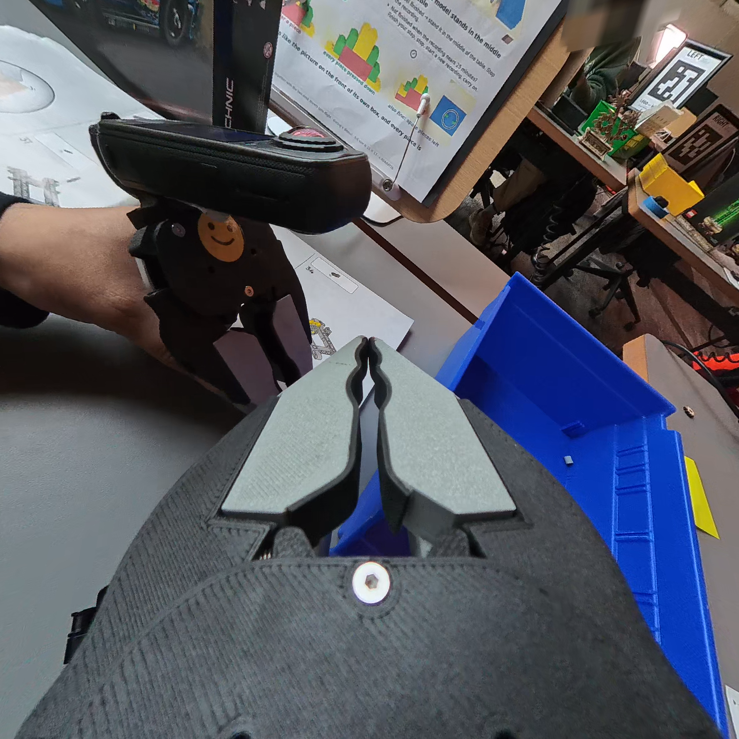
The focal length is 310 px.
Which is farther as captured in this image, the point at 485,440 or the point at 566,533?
the point at 485,440

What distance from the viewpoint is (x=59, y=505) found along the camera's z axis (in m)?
0.17

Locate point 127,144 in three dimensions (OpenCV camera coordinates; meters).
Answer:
(-0.095, -0.088, 0.122)

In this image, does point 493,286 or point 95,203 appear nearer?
point 95,203

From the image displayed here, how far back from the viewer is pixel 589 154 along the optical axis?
112.9 centimetres

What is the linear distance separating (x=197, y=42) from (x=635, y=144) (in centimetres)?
188.3

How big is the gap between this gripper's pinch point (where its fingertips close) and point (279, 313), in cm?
7.4

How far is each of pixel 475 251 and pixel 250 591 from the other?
0.56 m

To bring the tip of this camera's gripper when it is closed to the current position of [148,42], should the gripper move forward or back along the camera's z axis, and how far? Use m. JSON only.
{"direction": "forward", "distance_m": 0.142}

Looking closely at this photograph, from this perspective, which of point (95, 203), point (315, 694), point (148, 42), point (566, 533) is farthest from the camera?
point (148, 42)

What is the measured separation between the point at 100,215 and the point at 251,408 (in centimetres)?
12.4

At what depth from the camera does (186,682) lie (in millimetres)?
40

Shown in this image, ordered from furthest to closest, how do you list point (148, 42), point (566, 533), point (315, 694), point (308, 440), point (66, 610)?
point (148, 42) > point (66, 610) > point (308, 440) > point (566, 533) > point (315, 694)

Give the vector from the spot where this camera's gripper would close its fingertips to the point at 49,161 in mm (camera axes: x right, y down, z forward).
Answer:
(-269, -161, 108)

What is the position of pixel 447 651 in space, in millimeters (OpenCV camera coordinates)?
(11, 39, 43)

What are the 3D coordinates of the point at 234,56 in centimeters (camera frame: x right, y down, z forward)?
(-11.7, -27.2, 26.9)

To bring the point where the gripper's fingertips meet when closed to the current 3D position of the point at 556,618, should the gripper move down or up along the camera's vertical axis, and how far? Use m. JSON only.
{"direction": "down", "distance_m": 0.051}

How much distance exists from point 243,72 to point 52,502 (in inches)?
14.49

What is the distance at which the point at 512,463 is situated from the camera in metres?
0.07

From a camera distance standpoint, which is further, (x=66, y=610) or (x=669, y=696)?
(x=66, y=610)

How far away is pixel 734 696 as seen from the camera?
0.21 m

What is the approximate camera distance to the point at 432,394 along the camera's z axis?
9.8 cm

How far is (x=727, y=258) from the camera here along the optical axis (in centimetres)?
134.0

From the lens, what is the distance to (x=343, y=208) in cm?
11.1

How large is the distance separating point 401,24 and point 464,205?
2.15 meters

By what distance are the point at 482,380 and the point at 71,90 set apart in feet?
1.72

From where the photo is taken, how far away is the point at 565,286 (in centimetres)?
222.6
